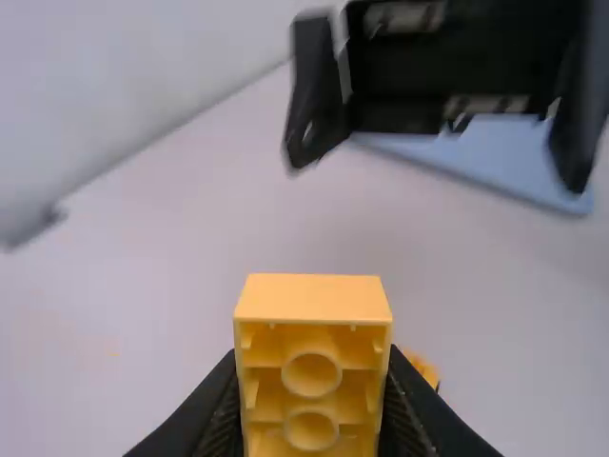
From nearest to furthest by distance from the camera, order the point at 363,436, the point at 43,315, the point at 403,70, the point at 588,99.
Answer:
the point at 363,436 < the point at 588,99 < the point at 403,70 < the point at 43,315

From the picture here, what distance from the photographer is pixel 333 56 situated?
163mm

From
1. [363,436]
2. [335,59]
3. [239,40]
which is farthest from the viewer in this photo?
[239,40]

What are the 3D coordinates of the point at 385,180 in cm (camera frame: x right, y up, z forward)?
(10.1, 7.1, 51.4)

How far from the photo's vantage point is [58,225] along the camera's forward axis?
40.1 cm

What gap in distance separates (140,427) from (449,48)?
12.23 inches

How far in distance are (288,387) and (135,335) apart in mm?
286

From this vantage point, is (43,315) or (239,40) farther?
(239,40)

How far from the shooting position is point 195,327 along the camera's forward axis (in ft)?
1.07

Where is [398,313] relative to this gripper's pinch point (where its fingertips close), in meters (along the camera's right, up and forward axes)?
(0.082, -0.044, 0.263)

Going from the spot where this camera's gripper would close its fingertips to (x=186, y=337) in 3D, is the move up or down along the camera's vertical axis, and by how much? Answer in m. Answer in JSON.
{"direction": "down", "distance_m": 0.057}

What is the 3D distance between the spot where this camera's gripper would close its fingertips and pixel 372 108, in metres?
0.15

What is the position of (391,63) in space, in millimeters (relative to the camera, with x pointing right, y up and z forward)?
(40, 86, 189)

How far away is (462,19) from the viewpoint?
0.17 meters

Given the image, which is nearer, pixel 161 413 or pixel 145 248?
pixel 161 413

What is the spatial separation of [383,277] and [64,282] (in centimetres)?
31.1

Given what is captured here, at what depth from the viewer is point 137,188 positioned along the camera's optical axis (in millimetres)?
456

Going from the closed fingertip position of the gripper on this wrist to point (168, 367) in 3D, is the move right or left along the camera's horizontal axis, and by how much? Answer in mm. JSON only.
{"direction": "left", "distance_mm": 117}

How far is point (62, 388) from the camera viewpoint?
27.9cm

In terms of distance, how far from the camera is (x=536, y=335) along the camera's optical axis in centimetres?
35.4

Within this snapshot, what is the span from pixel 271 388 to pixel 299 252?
0.32 metres

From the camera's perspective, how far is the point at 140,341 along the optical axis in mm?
313

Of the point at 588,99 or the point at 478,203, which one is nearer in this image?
the point at 588,99

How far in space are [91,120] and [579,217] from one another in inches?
25.22

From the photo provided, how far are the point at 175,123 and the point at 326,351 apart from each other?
1.911 feet

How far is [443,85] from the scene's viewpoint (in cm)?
18.7

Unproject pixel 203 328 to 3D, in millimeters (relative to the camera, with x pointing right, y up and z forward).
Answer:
(-97, -85, 326)
